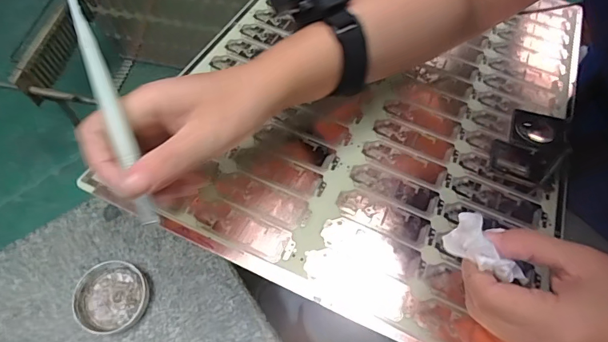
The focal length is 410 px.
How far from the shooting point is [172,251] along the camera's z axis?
0.364m

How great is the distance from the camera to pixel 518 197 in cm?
34.7

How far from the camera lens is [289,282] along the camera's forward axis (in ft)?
0.938

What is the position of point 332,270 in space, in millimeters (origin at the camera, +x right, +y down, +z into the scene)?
(21, 72, 294)

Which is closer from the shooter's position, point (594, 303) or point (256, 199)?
point (594, 303)

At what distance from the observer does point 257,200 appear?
0.324 m

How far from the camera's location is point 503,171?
1.184 feet

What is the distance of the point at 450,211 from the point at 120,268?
0.284 m

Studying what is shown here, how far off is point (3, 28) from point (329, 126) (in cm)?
119.2

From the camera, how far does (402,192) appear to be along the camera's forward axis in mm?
338

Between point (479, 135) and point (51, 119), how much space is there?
39.79 inches

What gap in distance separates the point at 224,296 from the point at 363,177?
156mm

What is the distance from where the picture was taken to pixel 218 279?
1.165ft

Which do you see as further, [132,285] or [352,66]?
[132,285]

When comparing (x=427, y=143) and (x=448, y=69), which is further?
(x=448, y=69)

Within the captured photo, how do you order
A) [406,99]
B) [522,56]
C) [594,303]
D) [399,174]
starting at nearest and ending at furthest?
1. [594,303]
2. [399,174]
3. [406,99]
4. [522,56]

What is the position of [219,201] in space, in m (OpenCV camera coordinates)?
(-0.067, 0.024, 0.319)

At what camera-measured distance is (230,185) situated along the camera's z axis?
12.84 inches

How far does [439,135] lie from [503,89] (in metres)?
0.107

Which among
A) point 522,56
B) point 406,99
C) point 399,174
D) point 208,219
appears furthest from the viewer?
point 522,56

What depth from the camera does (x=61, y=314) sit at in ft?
1.121

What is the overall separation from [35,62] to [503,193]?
0.871 meters

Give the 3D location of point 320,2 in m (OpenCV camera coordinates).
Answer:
(0.012, -0.122, 0.293)
